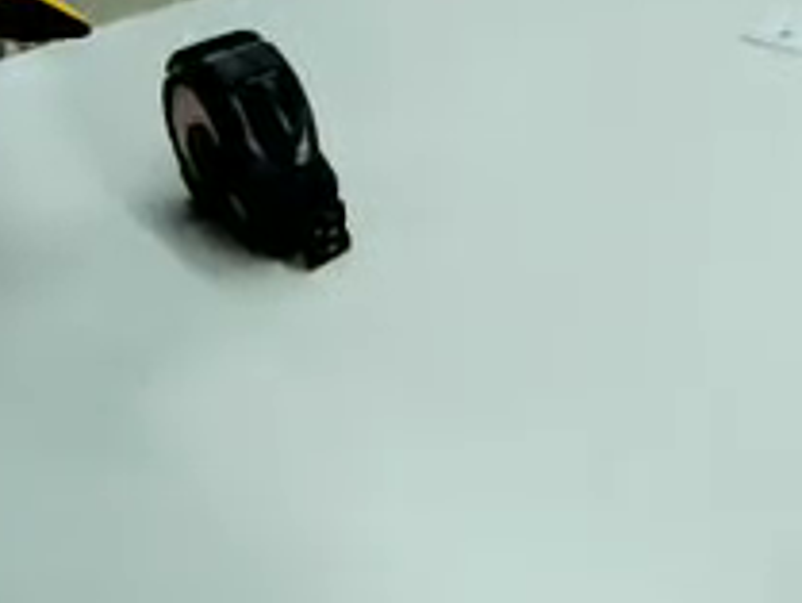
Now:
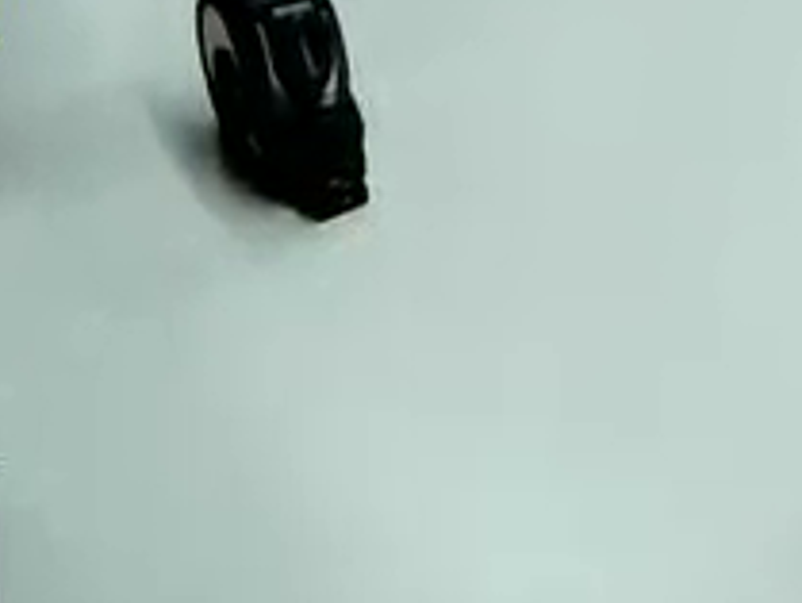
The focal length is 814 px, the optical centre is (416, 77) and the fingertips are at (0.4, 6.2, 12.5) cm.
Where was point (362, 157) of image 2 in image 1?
[340, 206]
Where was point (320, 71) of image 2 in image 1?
[294, 131]
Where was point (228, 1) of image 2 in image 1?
[200, 78]
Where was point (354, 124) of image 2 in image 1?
[328, 178]
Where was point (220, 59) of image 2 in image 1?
[194, 133]
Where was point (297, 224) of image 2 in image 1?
[287, 278]
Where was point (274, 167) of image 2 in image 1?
[259, 225]
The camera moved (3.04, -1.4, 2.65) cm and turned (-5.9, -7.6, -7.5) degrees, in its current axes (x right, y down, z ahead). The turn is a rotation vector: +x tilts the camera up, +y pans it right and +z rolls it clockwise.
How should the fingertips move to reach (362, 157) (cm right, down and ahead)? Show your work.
In image 1: (340, 206)
Lens distortion: small
Corrected for the turn = (340, 206) rotated by (5.9, 7.6, 7.5) degrees = (438, 117)
Disparity in x = 438 - 362 = 76 px
Pixels from centre = 438 - 416 = 22 px
Depth = (focal length * move right - pixels from centre * move ahead) / disparity = (814 * 3.04 - 22 * 2.65) / 76 = (2474.56 - 58.3) / 76 = 2416.26 / 76 = 31.8 cm
Right of the camera = (x - centre x) * depth / focal length = (362 - 416) * 31.8 / 814 = -2.1 cm
Down from the camera = (y - centre y) * depth / focal length = (157 - 77) * 31.8 / 814 = 3.1 cm
From the fingertips = (right, down, depth) - fingertips = (-2.1, 3.1, 31.8) - (0.4, 6.2, 12.5) = (-2.5, -3.1, 19.3) cm
Between the fingers? no
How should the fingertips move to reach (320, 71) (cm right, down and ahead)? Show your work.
In image 1: (294, 131)
Lens distortion: small
Corrected for the turn = (294, 131) rotated by (5.9, 7.6, 7.5) degrees = (402, 38)
Disparity in x = 402 - 320 = 82 px
Pixels from centre = 402 - 416 = -14 px
Depth = (focal length * move right - pixels from centre * move ahead) / disparity = (814 * 3.04 - (-14) * 2.65) / 82 = (2474.56 - (-37.1)) / 82 = 2511.66 / 82 = 30.6 cm
Right of the camera = (x - centre x) * depth / focal length = (320 - 416) * 30.6 / 814 = -3.6 cm
Down from the camera = (y - centre y) * depth / focal length = (71 - 77) * 30.6 / 814 = -0.2 cm
From the fingertips = (right, down, depth) - fingertips = (-3.6, -0.2, 30.6) - (0.4, 6.2, 12.5) = (-4.0, -6.4, 18.1) cm
Between the fingers? no
